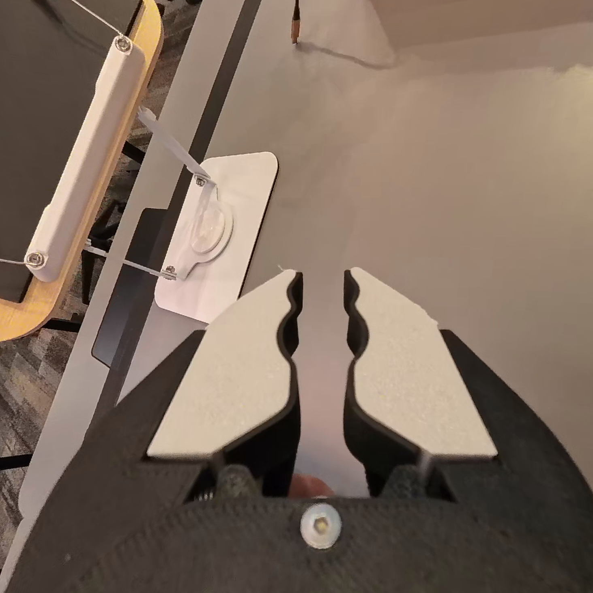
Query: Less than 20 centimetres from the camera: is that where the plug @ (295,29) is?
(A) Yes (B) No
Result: (B)
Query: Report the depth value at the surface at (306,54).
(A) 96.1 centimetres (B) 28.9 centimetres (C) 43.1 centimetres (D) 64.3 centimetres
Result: (C)
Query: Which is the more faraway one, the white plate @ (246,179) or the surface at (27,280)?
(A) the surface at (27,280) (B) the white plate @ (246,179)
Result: (B)
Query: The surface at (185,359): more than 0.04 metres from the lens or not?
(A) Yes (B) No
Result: (A)
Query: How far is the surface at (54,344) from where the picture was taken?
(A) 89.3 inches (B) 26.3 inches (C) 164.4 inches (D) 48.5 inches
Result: (A)
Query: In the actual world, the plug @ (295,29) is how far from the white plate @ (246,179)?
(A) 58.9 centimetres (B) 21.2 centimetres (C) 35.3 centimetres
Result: (B)
